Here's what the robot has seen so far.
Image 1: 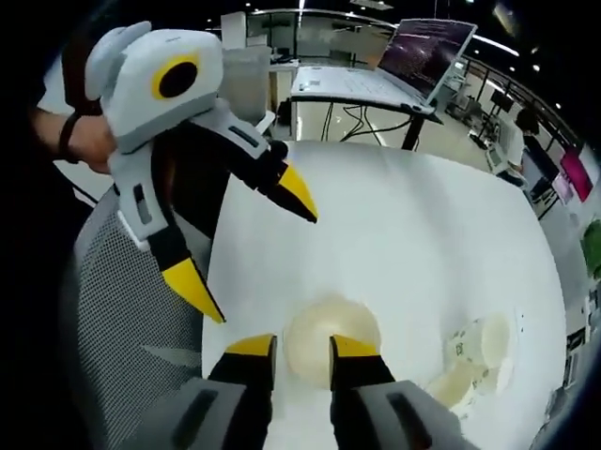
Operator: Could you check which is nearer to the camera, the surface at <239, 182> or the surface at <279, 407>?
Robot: surface at <279, 407>
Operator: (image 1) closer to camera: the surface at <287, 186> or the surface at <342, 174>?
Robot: surface at <287, 186>
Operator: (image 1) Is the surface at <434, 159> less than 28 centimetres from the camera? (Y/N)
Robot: N.
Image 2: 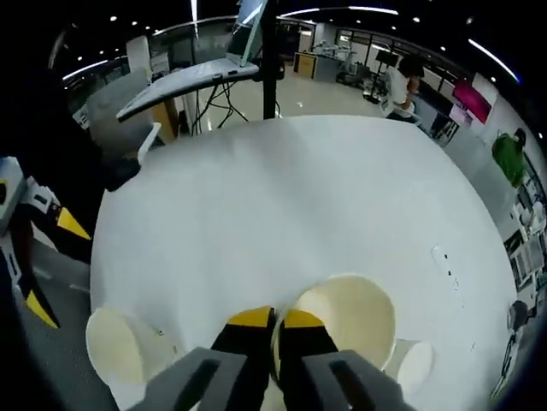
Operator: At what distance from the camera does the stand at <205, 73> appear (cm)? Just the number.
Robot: 22.8
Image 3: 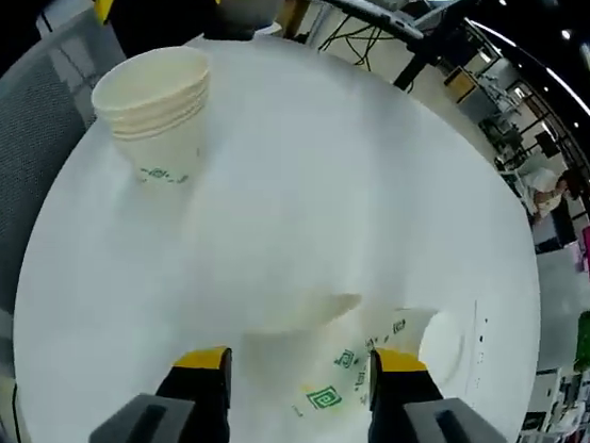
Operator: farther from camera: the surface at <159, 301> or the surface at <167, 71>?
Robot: surface at <159, 301>
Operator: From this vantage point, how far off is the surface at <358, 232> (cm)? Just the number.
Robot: 21.8
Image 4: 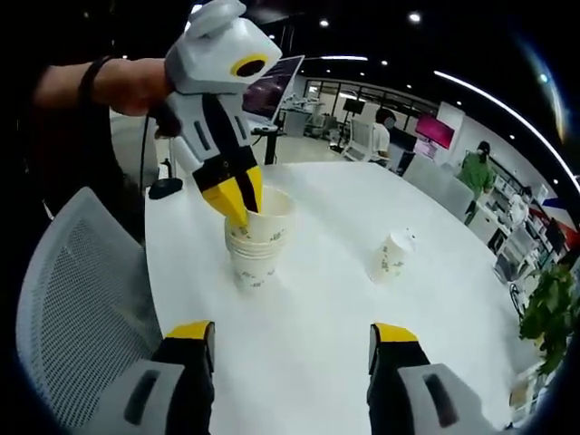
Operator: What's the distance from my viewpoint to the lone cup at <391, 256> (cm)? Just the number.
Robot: 28.5
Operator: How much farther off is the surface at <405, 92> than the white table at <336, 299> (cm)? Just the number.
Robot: 297.1
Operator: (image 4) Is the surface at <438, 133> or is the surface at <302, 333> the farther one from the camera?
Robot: surface at <438, 133>
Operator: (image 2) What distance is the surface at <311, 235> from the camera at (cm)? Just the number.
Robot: 23.6
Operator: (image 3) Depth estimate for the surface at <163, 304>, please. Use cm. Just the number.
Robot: 14.0
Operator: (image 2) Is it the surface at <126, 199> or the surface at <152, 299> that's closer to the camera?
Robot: surface at <152, 299>
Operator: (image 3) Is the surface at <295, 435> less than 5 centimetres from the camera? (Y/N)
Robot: N.
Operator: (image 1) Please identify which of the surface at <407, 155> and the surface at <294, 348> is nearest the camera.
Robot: surface at <294, 348>
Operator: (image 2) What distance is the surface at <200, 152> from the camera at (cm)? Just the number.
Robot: 32.9
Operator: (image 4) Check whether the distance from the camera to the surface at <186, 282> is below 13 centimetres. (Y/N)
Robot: N.
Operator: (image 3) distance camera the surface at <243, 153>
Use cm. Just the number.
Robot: 21.3
